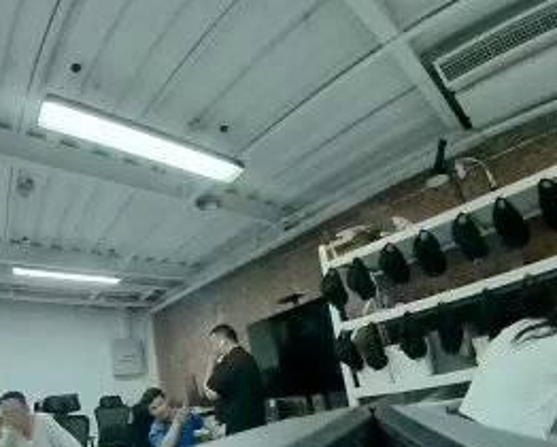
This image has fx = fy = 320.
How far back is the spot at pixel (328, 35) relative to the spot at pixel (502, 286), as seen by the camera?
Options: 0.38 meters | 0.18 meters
0.38 meters
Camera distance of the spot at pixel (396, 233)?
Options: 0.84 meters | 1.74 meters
1.74 meters
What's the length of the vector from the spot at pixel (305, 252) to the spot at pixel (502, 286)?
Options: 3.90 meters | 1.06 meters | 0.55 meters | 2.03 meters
2.03 meters
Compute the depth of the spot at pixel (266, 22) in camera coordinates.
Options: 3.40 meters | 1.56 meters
1.56 meters
